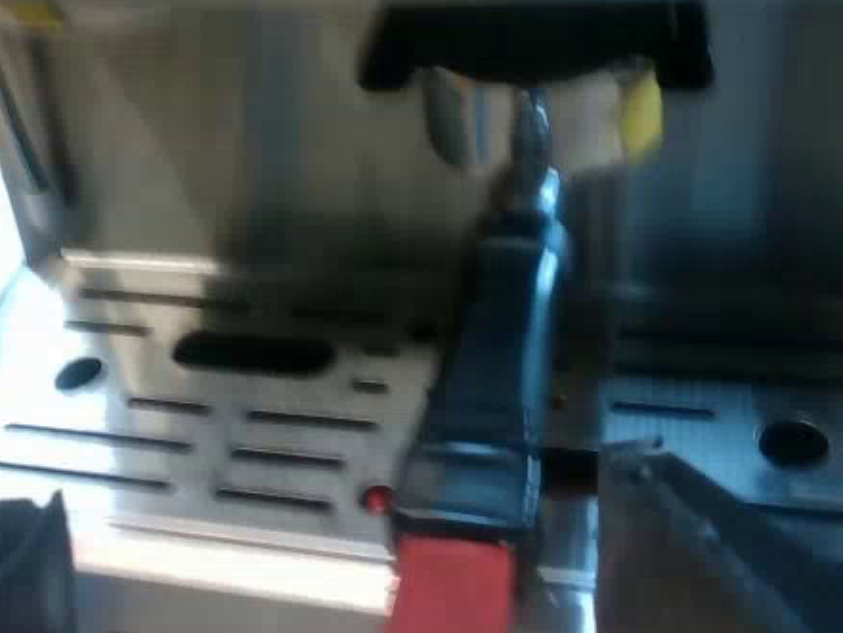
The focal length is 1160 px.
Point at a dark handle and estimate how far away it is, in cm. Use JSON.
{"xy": [518, 43], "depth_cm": 25.6}
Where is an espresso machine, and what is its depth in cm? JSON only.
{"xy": [278, 46], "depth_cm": 35.5}
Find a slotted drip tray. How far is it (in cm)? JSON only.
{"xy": [184, 404], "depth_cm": 37.2}
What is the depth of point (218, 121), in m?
0.38
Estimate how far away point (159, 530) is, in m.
0.34
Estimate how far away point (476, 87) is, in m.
0.26
